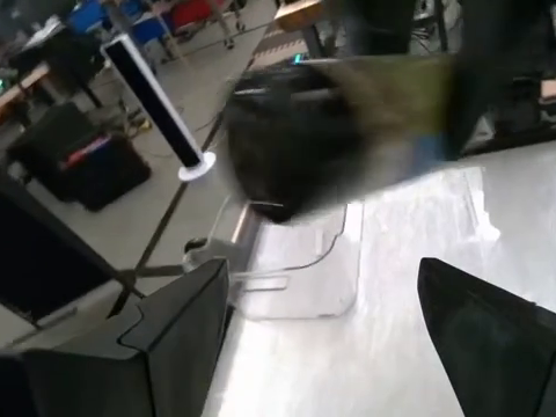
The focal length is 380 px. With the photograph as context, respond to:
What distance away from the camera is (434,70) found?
130 millimetres

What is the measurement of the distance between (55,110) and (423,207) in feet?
10.19

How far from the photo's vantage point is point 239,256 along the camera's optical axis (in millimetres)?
517

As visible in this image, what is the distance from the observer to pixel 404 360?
0.34m

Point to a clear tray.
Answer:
[291,278]

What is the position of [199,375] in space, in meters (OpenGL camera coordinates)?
(-0.017, -0.037, -0.082)

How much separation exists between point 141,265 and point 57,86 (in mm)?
2333

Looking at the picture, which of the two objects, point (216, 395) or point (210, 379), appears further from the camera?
point (216, 395)

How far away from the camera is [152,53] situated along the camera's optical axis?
14.930 ft

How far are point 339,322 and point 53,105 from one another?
329.1 centimetres

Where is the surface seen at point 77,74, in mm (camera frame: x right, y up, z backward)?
(-1913, 1276, -3641)

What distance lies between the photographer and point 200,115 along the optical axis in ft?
10.47

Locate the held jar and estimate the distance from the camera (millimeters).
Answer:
(385,94), 117 millimeters

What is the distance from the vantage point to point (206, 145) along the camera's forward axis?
9.093ft

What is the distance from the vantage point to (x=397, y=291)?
39.2cm

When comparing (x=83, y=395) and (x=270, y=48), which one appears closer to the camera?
(x=83, y=395)

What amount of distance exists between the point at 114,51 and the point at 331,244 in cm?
218.2

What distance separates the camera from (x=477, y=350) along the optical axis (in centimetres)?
7.6

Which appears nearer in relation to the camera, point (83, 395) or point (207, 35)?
point (83, 395)
